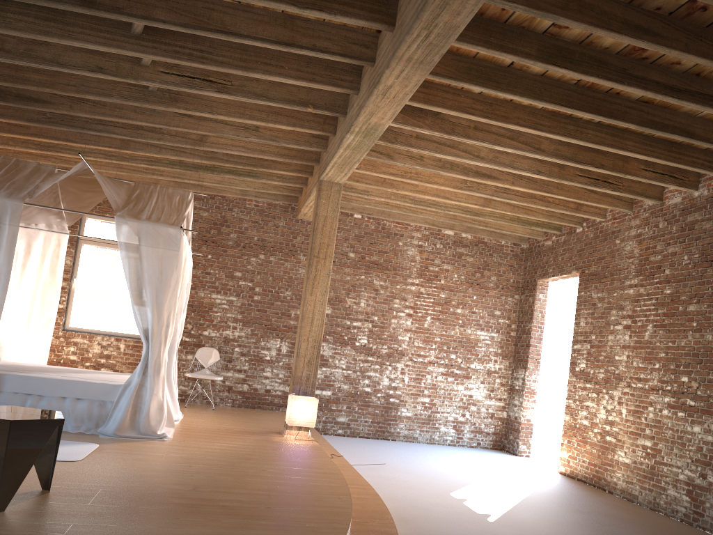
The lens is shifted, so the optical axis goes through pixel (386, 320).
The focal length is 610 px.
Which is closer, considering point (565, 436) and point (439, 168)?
point (439, 168)

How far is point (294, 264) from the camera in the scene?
10.0 meters

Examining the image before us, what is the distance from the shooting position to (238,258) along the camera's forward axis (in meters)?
9.78

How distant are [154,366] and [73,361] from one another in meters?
3.79

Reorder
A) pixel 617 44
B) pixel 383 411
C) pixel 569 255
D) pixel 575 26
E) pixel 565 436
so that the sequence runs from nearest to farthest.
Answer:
pixel 575 26 < pixel 617 44 < pixel 565 436 < pixel 569 255 < pixel 383 411

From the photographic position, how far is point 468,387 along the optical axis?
10.7 m

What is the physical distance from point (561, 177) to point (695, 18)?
3.09 m

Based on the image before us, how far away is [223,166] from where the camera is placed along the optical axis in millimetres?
8562

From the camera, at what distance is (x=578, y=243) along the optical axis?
937 centimetres

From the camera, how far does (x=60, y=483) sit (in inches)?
156

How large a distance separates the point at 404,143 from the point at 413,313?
4.16 m

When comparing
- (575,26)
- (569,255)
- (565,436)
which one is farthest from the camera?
(569,255)

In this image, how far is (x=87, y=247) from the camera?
930 centimetres

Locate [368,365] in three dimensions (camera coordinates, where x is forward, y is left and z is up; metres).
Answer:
(10.27, 0.30, -0.75)

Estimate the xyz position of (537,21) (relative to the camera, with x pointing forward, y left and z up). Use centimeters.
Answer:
(447, -108, 218)

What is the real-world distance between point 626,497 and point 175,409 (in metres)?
5.59

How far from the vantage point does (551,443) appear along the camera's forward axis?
54.7 feet

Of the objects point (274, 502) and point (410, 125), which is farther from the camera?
point (410, 125)

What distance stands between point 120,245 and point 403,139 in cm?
316

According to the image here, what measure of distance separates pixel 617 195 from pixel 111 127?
6.36 m

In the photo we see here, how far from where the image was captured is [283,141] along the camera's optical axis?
23.0ft

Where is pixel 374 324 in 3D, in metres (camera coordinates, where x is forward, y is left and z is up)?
(10.33, 0.22, -0.06)

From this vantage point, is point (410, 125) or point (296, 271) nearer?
point (410, 125)
